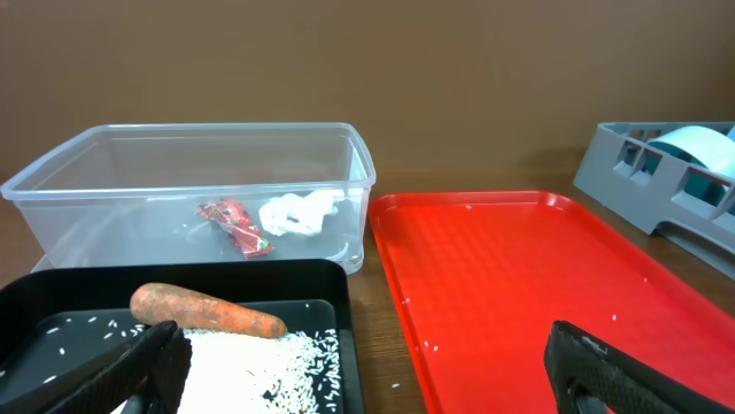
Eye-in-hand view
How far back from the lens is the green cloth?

I can't see the green cloth here.

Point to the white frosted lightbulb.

I can't tell, because I don't see any white frosted lightbulb.

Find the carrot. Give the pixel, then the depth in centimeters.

(207, 311), 29.8 cm

